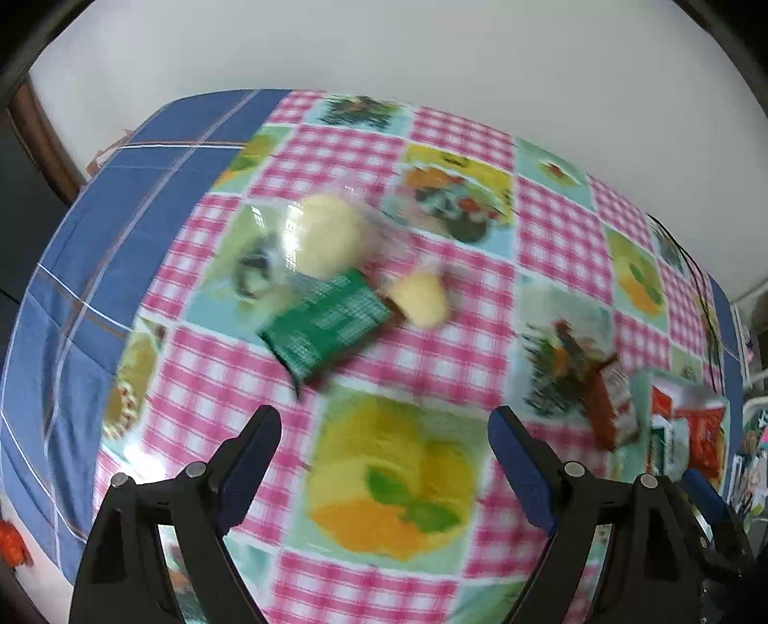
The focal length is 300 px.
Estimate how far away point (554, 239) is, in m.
0.245
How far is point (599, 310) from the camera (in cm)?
22.9
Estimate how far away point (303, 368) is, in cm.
16.1
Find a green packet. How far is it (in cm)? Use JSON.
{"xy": [327, 327], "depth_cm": 17.1}
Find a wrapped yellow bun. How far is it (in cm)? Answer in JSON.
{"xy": [329, 235], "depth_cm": 17.3}
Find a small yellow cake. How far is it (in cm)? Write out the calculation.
Pixel: (420, 300)
Edges: (401, 313), (444, 285)
Size in the image = √((444 - 401)² + (313 - 285)²) = 51 px
Actual size ≈ 3.3 cm
Distance = focal length · actual size / size in the image = 300 · 3.3 / 51 = 19.4 cm
